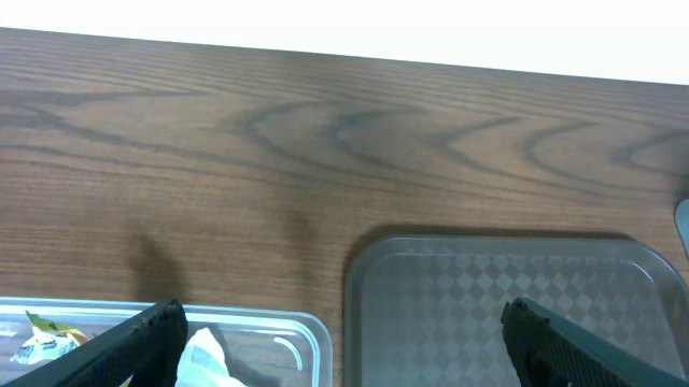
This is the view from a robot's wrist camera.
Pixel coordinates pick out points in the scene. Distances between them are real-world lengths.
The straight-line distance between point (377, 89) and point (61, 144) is 0.308 meters.
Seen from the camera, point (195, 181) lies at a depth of 0.318 meters.
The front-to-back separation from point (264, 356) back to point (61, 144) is 0.052 meters.
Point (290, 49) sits 0.384 meters from the camera.
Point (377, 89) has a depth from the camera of 0.373 meters.
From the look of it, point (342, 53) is 0.388 meters from the camera.
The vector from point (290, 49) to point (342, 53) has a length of 0.058 meters.
